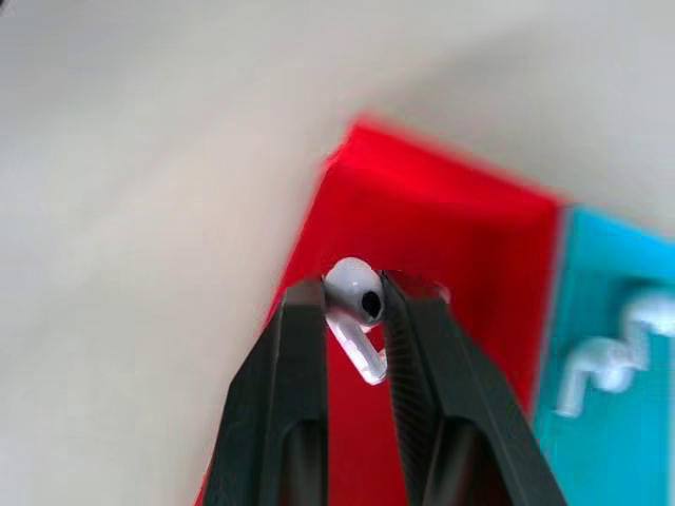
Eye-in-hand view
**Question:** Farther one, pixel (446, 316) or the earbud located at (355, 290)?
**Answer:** Probably the earbud located at (355, 290).

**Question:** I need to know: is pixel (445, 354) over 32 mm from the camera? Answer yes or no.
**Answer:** Yes.

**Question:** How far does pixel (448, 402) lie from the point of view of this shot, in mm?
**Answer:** It's 56 mm away.

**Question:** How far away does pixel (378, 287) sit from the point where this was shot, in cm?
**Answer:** About 8.9 cm.

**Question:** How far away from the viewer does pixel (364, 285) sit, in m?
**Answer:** Its depth is about 0.089 m.

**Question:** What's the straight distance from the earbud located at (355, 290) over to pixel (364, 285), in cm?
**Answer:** Somewhere around 0.2 cm.

